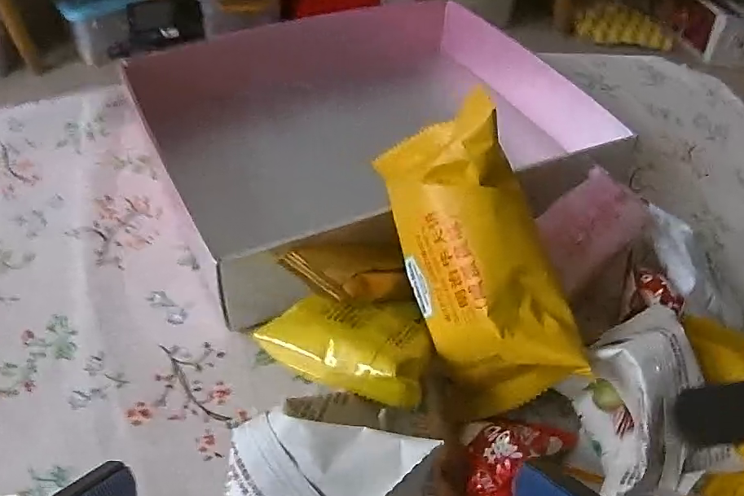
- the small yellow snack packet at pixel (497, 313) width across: 2.0 inches
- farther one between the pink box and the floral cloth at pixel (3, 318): the pink box
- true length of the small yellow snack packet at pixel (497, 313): 4.3 inches
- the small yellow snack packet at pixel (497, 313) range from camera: 7.9 inches
